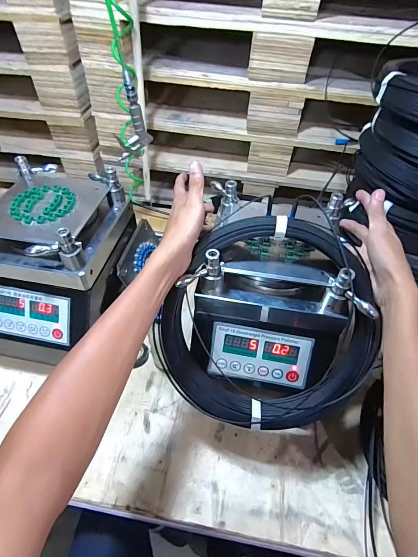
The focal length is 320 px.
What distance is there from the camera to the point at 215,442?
1.810ft

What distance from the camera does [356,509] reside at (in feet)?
1.61

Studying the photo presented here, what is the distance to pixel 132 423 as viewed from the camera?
1.868ft

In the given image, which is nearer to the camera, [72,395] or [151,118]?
[72,395]

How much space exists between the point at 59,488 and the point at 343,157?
95.7 cm

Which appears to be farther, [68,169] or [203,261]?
[68,169]

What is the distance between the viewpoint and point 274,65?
0.76 metres

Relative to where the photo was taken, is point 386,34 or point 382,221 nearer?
point 382,221

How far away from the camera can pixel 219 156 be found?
3.422ft

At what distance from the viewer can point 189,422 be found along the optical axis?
0.57 meters

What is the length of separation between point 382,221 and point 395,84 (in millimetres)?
297

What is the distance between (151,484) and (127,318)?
33.5 cm

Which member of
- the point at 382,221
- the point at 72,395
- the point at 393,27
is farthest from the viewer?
the point at 393,27

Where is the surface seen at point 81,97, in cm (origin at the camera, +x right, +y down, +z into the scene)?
(-36.5, -52.0, 91.7)

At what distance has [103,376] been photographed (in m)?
0.32

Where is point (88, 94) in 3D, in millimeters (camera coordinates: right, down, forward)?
(-345, -526, 915)

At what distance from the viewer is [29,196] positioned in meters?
0.55

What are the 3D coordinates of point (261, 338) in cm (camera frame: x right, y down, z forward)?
(8.0, 9.1, 48.9)

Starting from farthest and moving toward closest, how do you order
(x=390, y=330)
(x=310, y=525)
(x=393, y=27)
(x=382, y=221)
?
(x=393, y=27)
(x=310, y=525)
(x=382, y=221)
(x=390, y=330)

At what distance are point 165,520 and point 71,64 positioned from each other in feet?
3.46

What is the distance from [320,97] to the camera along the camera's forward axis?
0.78m

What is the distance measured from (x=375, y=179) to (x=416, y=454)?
506 mm

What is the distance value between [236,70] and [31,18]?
0.52m
